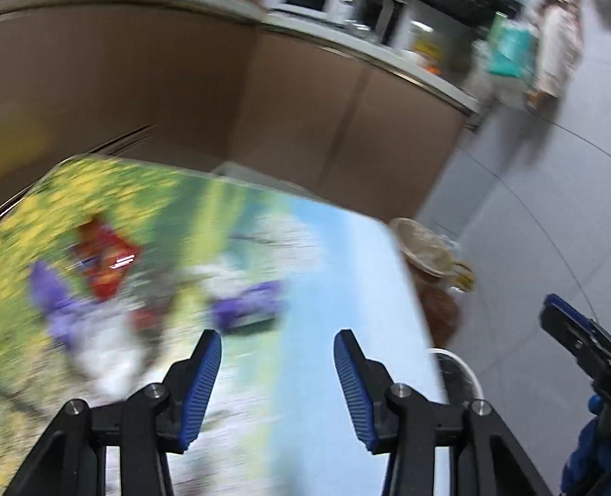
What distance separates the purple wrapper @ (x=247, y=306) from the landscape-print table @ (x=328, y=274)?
5.5 inches
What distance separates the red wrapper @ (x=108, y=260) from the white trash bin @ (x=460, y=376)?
29.6 inches
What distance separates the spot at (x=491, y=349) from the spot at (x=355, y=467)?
25.6 inches
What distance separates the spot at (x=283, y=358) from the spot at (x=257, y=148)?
44.4 inches
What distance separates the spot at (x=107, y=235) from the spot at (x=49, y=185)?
8.3 inches
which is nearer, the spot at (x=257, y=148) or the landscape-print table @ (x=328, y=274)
the landscape-print table @ (x=328, y=274)
